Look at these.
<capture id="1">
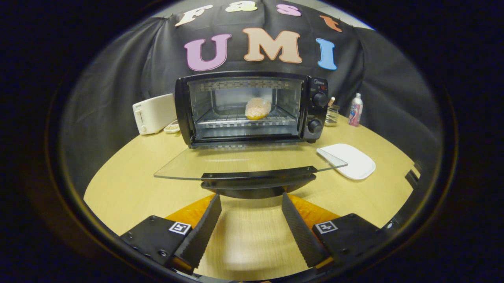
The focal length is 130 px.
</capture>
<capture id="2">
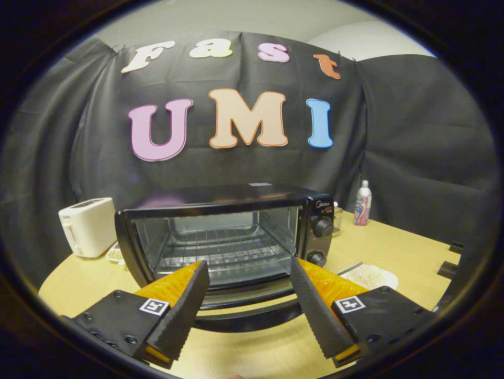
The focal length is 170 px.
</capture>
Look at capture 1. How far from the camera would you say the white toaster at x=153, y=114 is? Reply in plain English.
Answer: The white toaster at x=153, y=114 is at a depth of 37.2 cm.
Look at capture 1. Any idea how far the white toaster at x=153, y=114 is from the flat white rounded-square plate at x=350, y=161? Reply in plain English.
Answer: The actual distance between the white toaster at x=153, y=114 and the flat white rounded-square plate at x=350, y=161 is close to 66.4 cm.
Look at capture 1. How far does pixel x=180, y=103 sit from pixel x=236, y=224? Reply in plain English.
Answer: Pixel x=180, y=103 lies at a distance from pixel x=236, y=224 of about 26.2 cm.
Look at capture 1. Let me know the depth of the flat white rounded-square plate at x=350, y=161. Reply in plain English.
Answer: The distance from the camera to the flat white rounded-square plate at x=350, y=161 is 24.9 cm.
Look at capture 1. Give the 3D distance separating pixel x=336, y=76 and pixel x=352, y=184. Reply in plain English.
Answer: In the real scene, pixel x=336, y=76 and pixel x=352, y=184 are separated by 86.4 cm, point to point.
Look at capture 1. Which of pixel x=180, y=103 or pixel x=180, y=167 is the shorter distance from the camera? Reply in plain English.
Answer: Looking at pixel x=180, y=103 and pixel x=180, y=167, what sits nearer the lens is pixel x=180, y=103.
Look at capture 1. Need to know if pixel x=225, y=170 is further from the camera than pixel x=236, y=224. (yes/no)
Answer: Yes.
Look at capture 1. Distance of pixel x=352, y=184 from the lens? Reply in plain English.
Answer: The estimated depth of pixel x=352, y=184 from the camera is 19.2 cm.
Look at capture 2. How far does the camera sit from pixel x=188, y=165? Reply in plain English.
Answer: From the lens, pixel x=188, y=165 is about 67.9 cm away.
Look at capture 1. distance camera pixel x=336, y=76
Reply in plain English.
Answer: The depth of pixel x=336, y=76 is 62.5 cm.
